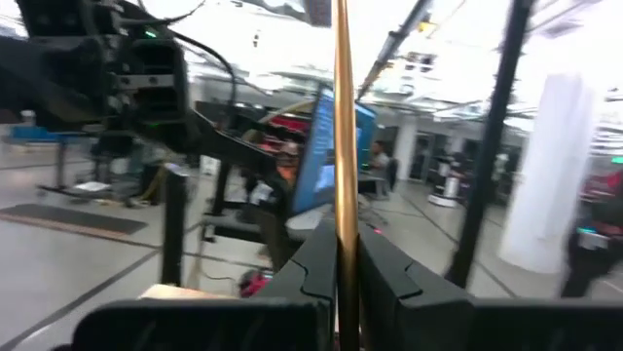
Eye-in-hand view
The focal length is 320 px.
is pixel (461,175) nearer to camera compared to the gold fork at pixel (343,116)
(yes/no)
no
